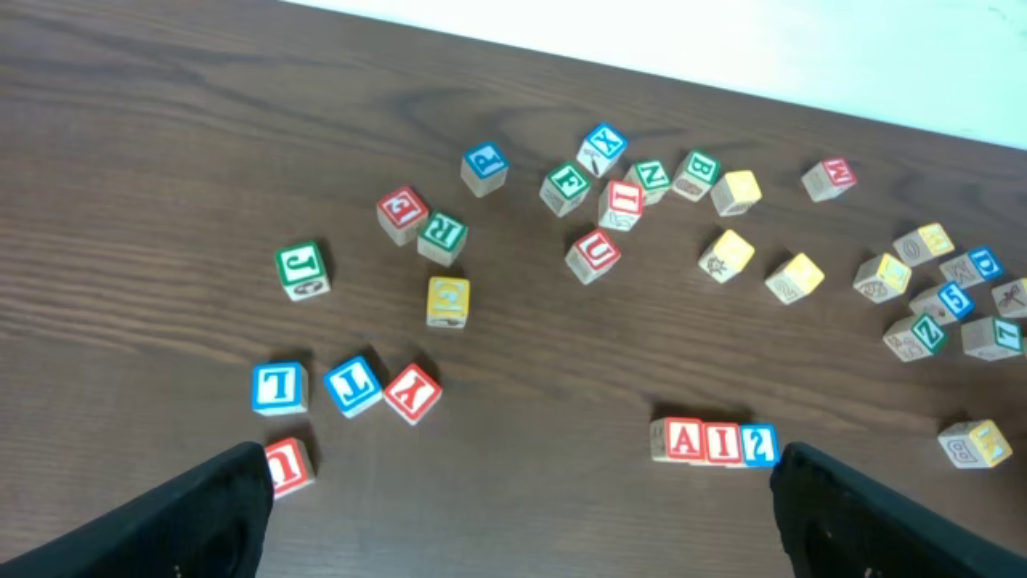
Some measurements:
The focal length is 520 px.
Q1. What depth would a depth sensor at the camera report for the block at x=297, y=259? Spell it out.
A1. Thirty-eight centimetres

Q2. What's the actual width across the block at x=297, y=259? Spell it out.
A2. Three centimetres

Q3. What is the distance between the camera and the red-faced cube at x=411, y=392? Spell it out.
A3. Thirty-six centimetres

